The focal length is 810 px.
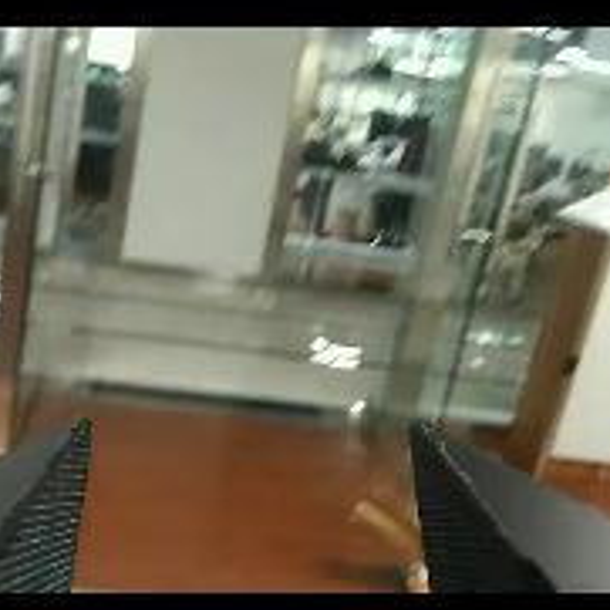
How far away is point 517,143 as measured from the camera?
278.5 centimetres

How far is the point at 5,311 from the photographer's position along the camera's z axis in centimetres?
216.2

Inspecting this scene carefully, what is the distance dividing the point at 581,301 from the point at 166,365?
1.410 meters

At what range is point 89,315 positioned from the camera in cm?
271.6

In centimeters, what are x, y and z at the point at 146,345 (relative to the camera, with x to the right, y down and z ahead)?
(-54.9, 14.0, 278.6)

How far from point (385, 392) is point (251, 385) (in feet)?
1.587

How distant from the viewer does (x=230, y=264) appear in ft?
9.145

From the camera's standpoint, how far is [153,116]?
2606mm

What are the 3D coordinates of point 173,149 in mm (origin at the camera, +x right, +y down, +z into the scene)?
(-431, -509, 2651)

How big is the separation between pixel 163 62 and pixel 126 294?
2.533 ft

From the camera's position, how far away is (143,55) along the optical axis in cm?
255.2

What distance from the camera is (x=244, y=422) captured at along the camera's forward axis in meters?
2.757

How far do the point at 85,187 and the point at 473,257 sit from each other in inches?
52.63

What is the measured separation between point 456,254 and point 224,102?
0.950 metres

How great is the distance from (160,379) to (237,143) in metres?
0.862

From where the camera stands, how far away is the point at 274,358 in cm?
289.4

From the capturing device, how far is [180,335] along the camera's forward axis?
2807mm

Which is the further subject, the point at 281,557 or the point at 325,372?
the point at 325,372

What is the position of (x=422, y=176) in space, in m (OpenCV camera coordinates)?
(0.406, -0.442, 2.833)

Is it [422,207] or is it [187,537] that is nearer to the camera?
[187,537]

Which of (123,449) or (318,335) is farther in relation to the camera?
(318,335)
